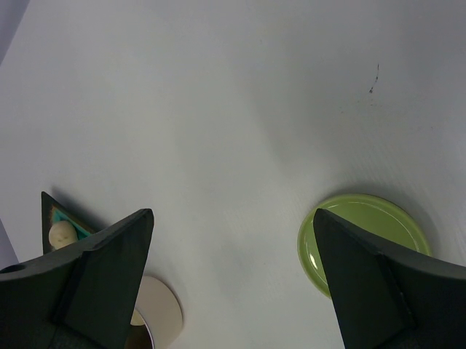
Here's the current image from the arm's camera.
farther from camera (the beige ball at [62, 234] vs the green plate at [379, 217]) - the beige ball
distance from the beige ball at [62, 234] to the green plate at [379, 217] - 20.6 inches
